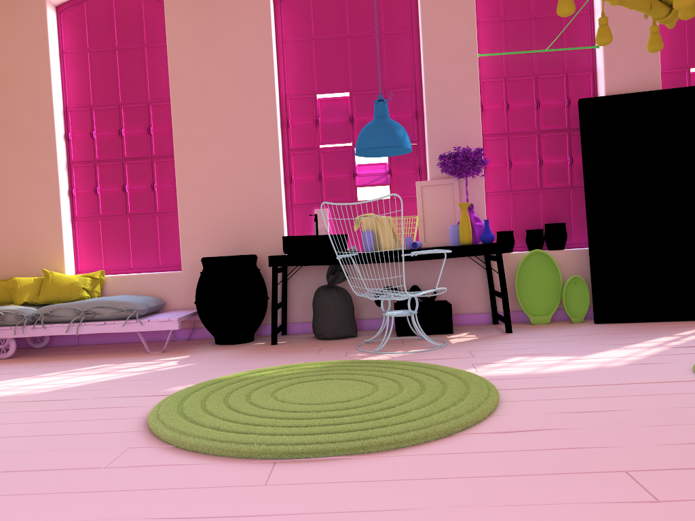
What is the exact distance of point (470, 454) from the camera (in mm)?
2393

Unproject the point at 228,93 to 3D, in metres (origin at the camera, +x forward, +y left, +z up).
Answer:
(6.14, 1.21, 1.78)

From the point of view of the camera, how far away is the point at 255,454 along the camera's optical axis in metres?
2.49

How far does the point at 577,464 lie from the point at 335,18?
5.33 m

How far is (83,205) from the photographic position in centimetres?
647

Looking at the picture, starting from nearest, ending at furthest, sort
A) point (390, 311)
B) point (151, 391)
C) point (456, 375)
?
point (456, 375), point (151, 391), point (390, 311)

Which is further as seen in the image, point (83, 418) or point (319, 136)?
point (319, 136)

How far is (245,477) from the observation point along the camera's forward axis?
2288 millimetres

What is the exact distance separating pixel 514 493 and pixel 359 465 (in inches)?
24.1

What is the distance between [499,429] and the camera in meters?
2.69

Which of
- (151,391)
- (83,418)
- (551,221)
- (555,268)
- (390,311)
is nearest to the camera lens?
(83,418)

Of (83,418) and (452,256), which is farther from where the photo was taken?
(452,256)

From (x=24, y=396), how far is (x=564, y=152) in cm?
531

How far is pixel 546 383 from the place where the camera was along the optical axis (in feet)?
11.4

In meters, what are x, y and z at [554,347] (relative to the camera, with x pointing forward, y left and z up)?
(4.59, -1.58, -0.61)

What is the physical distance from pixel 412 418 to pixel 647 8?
10.5 ft

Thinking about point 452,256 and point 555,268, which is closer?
point 452,256

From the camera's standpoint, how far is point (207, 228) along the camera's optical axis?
6196mm

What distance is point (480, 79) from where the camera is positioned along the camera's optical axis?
245 inches

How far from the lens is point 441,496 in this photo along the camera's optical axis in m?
2.01

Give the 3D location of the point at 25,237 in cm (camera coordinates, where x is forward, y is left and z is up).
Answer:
(629, 337, 32)

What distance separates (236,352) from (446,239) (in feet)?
7.58

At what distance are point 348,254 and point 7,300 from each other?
11.4 feet
